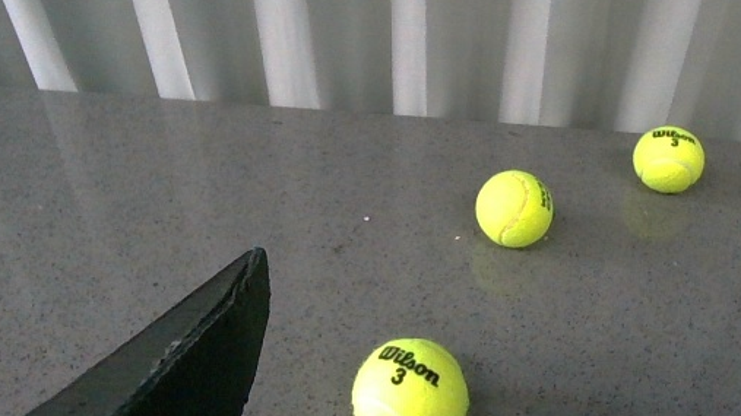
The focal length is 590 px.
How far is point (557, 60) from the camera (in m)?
0.665
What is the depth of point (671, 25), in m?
0.631
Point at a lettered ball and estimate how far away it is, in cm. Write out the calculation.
Location: (670, 151)
Opposite edges: (633, 159), (703, 159)
Apparent span = 703 - 633 = 70 px
Real span ≈ 6.7 cm
Depth = focal length × real span / apparent span = 590 × 6.7 / 70 = 56.5 cm
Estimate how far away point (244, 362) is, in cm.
9.0
